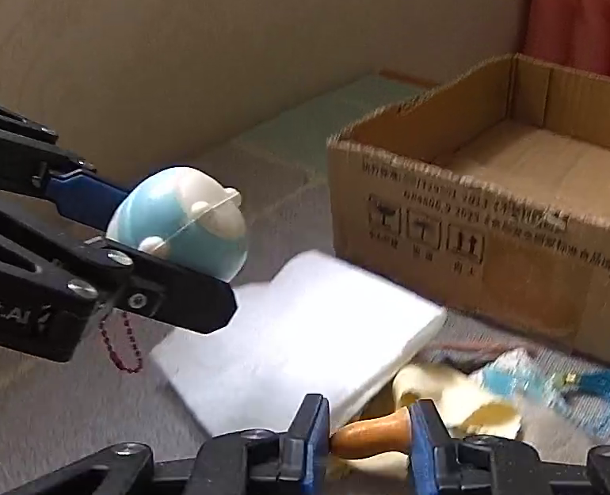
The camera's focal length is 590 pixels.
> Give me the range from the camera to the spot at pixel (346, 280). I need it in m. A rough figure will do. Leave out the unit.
0.29
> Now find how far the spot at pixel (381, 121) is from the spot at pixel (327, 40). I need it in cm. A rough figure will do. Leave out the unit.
27
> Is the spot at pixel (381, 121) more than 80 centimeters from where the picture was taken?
no
